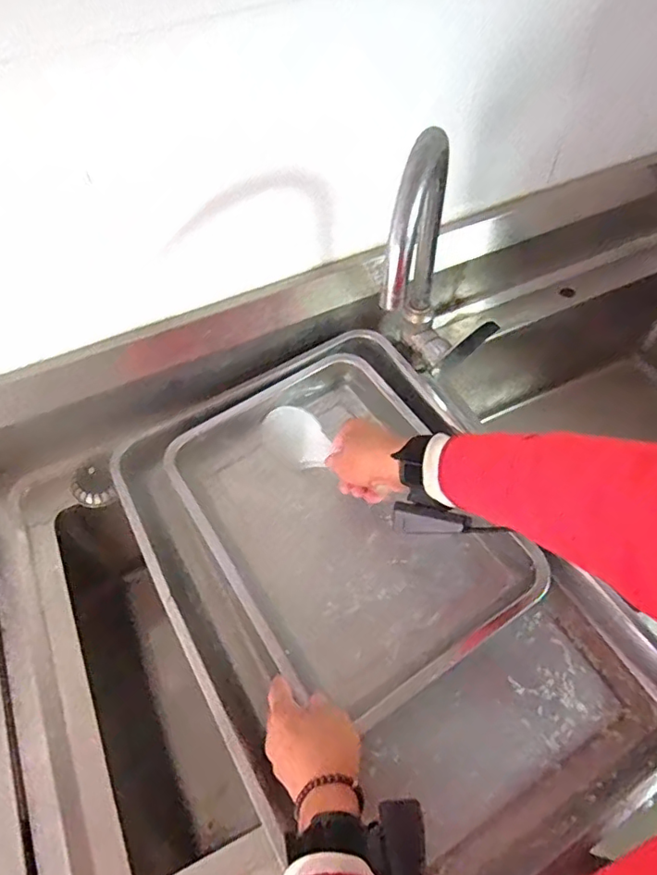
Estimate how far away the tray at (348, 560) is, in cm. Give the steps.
Edges: (253, 395), (456, 665)
Real span ≈ 38.8 cm
Apparent span = √((456 − 253)² + (665 − 395)²) = 338 px
Focal length ≈ 560 px
Depth = focal length × real span ÷ apparent span = 560 × 38.8 ÷ 338 = 64.3 cm
